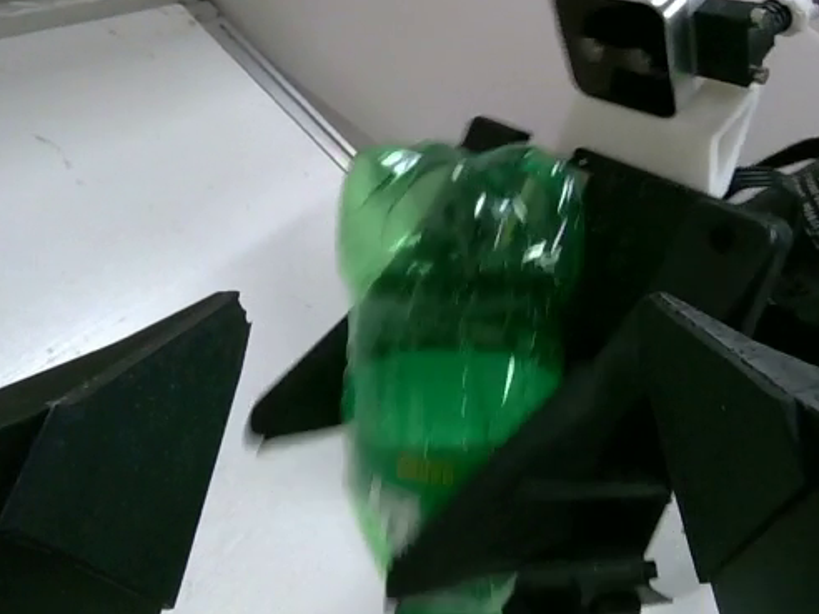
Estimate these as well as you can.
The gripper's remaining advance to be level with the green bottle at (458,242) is 2 centimetres.
